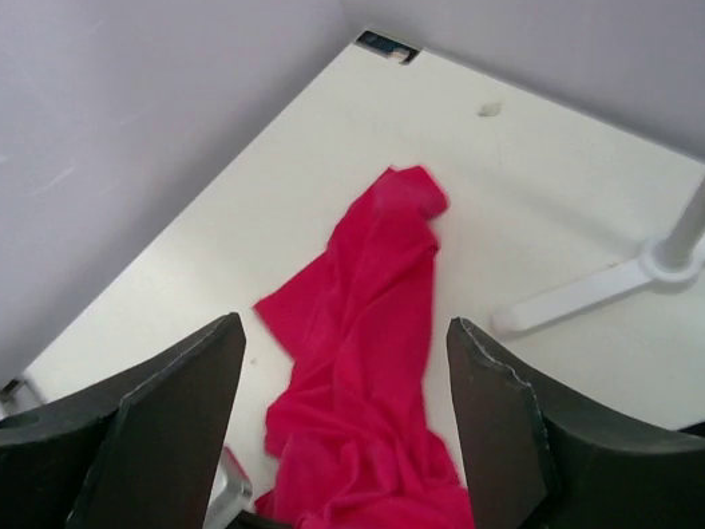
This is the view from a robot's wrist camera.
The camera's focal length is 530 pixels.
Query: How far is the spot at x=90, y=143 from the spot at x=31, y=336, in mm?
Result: I get 279 millimetres.
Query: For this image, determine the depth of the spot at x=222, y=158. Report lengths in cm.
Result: 79.7 centimetres from the camera.
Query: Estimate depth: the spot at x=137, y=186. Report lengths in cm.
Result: Roughly 71.2 centimetres from the viewpoint.
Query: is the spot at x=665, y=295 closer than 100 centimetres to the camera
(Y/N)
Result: Y
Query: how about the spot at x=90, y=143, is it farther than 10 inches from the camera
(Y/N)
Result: Y
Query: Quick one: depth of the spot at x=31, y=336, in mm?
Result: It's about 710 millimetres away.
